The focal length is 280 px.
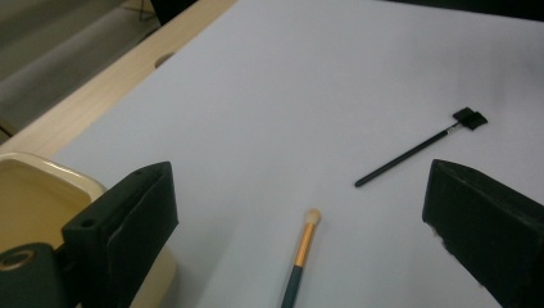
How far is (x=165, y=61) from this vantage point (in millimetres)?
380

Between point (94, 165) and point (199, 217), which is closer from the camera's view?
point (199, 217)

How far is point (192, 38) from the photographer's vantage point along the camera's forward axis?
449 millimetres

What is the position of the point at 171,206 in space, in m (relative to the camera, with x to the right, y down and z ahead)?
(-0.031, 0.016, 0.085)

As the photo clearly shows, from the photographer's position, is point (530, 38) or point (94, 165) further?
point (530, 38)

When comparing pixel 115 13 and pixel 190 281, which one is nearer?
pixel 190 281

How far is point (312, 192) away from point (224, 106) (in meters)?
0.146

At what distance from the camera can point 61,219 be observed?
0.604ft

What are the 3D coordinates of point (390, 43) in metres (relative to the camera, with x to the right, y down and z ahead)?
(0.160, -0.151, 0.375)

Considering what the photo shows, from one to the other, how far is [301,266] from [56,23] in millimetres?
1516

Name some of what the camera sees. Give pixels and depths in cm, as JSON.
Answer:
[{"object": "cup", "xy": [38, 192], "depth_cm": 16.7}]

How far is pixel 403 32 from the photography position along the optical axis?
0.388 m

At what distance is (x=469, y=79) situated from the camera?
32.2 centimetres

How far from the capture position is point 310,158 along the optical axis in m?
0.269

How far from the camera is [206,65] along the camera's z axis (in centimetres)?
37.1

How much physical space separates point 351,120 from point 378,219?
0.373 ft

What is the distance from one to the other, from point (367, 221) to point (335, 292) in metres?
0.063

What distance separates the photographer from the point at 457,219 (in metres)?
0.072
